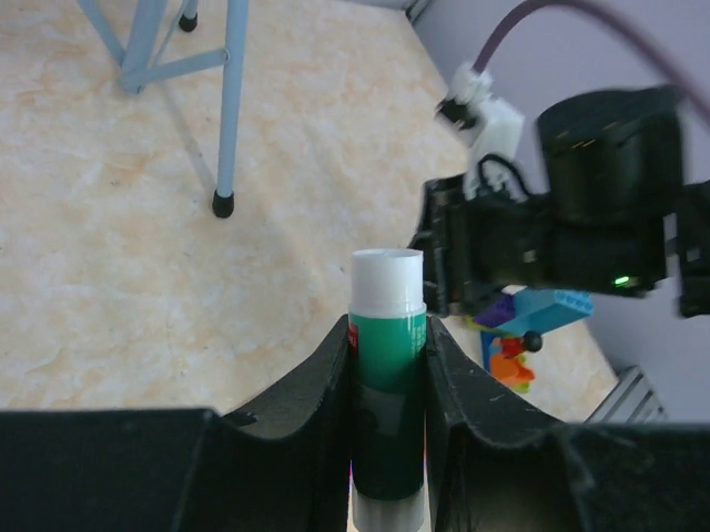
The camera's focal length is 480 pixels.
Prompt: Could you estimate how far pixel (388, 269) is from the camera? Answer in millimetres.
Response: 112 mm.

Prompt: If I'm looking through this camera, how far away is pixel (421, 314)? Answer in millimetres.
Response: 116 mm.

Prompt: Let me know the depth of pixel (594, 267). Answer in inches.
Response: 10.6 in.

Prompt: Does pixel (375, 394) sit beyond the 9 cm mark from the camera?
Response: Yes.

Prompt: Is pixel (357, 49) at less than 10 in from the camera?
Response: No.

